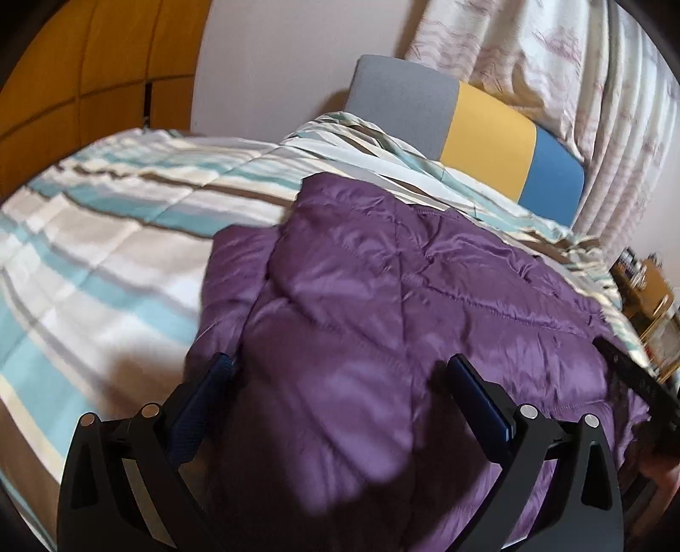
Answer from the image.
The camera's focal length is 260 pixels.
How far is the spot at pixel (411,227) from me, looking through this camera?
A: 18.8 centimetres B: 40.0 centimetres C: 85.1 centimetres
A
Estimate the camera's range to the spot at pixel (429,352).
A: 23.5 centimetres B: 11.3 centimetres
B
Identify whichever of the spot at pixel (351,303) and the spot at pixel (525,215) lies farther from the camera.
A: the spot at pixel (525,215) B: the spot at pixel (351,303)
A
Is it the case that the spot at pixel (232,125) is closer to the camera than the spot at pixel (144,132)?
A: Yes B: No
B
Depth estimate for the spot at pixel (337,370), please.
A: 4.8 centimetres B: 9.5 centimetres
B
Measure how far the spot at pixel (429,352) and the spot at pixel (351,303) are from each other.
A: 2.1 centimetres B: 4.3 centimetres
B
